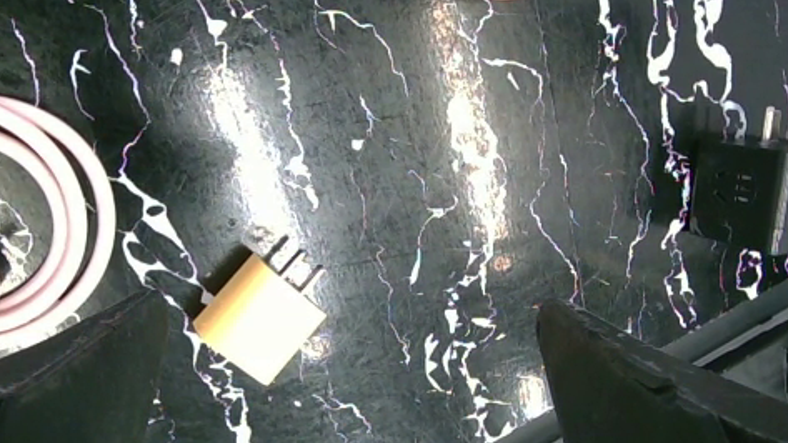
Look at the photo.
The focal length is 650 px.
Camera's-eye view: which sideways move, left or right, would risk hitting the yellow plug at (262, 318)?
Left.
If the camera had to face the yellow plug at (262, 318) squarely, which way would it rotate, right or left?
Left.
